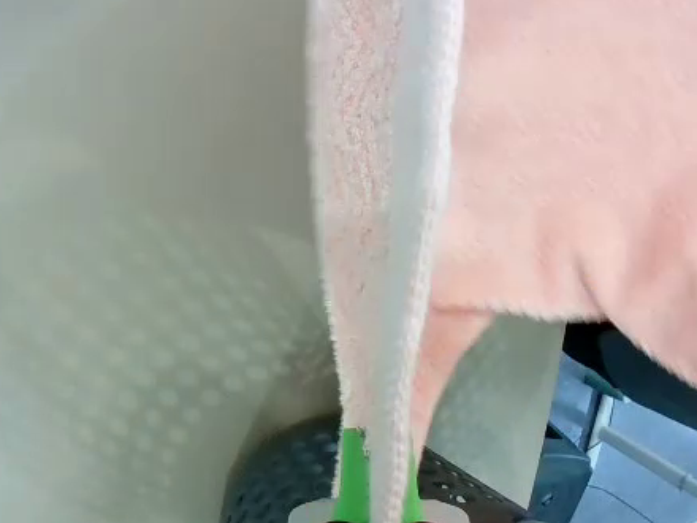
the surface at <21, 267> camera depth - 354 mm
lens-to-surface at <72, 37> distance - 339 mm
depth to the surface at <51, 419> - 379 mm
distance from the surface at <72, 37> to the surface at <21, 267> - 160 mm
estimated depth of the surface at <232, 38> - 381 mm
